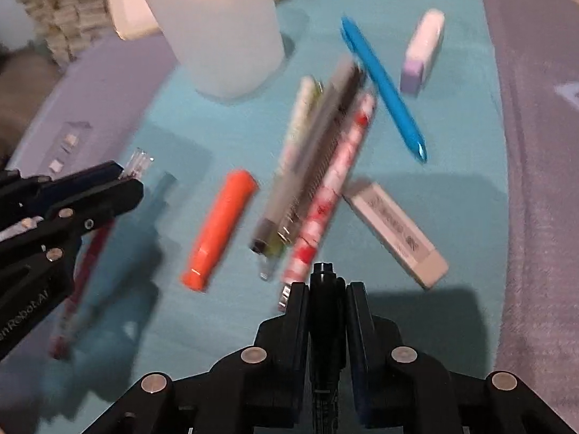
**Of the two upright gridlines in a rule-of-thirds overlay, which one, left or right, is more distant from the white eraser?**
left

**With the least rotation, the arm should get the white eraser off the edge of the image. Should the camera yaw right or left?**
left

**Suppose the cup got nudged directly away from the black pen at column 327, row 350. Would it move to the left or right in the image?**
left

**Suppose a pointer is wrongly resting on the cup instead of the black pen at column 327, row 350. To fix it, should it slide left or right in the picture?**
right

